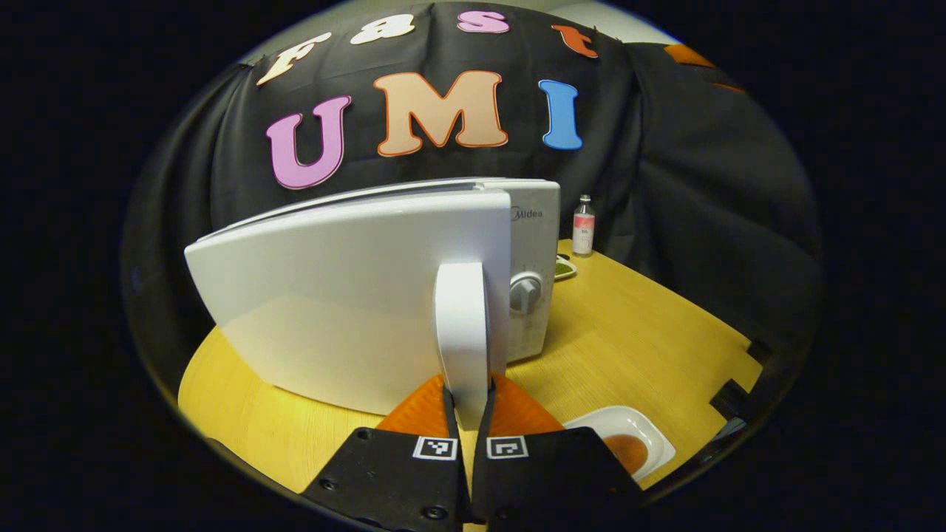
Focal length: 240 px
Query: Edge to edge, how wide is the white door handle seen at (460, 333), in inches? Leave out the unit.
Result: 0.8
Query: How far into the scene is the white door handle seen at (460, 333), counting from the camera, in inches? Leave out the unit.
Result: 3.6
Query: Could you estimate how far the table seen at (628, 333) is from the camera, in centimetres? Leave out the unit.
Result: 30.5
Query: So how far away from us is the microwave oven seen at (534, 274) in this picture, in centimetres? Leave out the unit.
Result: 21.1
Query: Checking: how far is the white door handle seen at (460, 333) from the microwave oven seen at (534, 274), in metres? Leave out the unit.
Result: 0.137
